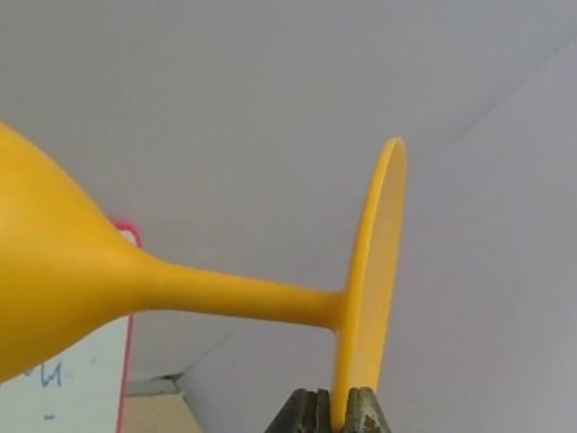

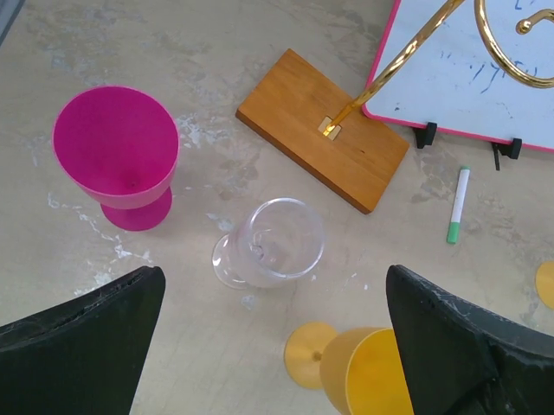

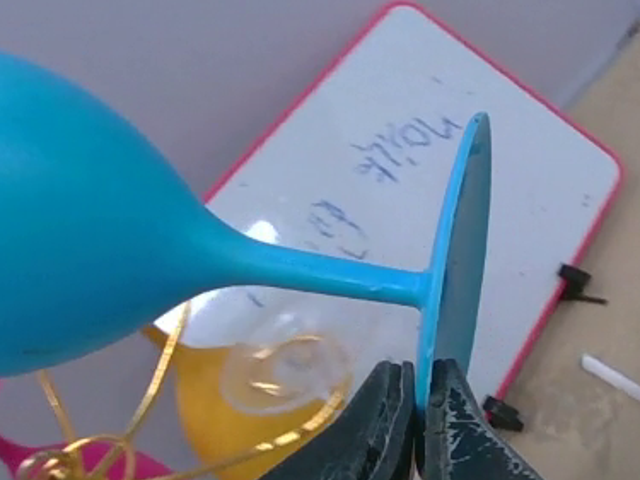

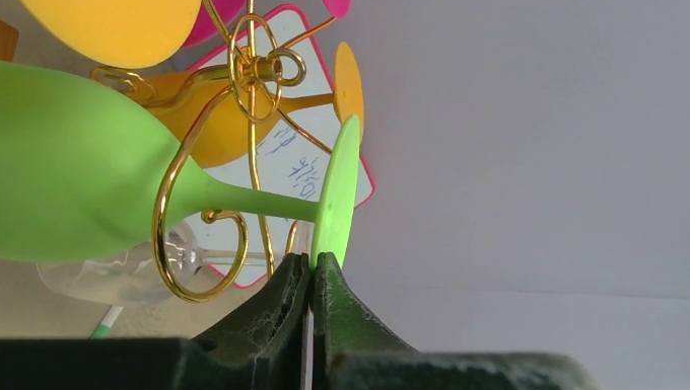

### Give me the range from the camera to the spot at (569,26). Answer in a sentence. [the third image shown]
Looking through the camera, the spot at (569,26) is about 91.4 cm away.

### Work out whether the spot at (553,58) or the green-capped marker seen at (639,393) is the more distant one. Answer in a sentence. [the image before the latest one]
From the camera's viewpoint, the farther of the spot at (553,58) and the green-capped marker seen at (639,393) is the spot at (553,58).

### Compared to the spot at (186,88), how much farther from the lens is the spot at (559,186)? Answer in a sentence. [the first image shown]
Taking the spot at (186,88) as the reference, the spot at (559,186) is farther away by 29.0 cm.

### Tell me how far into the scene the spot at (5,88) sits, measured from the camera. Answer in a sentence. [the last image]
The camera is separated from the spot at (5,88) by 14.5 cm.

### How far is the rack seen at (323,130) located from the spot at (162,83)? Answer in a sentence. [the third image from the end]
The distance of the rack seen at (323,130) from the spot at (162,83) is about 20.6 cm.

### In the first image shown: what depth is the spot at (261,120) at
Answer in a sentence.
From the lens, the spot at (261,120) is about 66.3 cm away.

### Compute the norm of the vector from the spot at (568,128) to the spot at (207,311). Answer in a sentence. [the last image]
The segment joining the spot at (568,128) and the spot at (207,311) has a length of 63.2 cm.

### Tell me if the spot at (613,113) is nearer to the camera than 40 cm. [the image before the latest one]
no

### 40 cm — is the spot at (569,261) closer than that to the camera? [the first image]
no

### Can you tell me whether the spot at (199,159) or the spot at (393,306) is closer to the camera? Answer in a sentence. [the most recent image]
Measured from the camera, the closer of the spot at (199,159) and the spot at (393,306) is the spot at (199,159).

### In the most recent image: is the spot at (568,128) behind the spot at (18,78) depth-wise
yes

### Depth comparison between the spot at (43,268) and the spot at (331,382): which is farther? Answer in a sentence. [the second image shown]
Measured from the camera, the farther of the spot at (43,268) and the spot at (331,382) is the spot at (43,268).

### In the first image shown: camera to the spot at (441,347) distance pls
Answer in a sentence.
Measured from the camera, the spot at (441,347) is 89.5 cm away.

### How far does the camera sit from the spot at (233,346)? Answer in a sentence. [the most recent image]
The spot at (233,346) appears at a camera distance of 7.0 cm.

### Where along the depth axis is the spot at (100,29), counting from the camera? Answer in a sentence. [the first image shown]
The spot at (100,29) sits 48.9 cm from the camera.

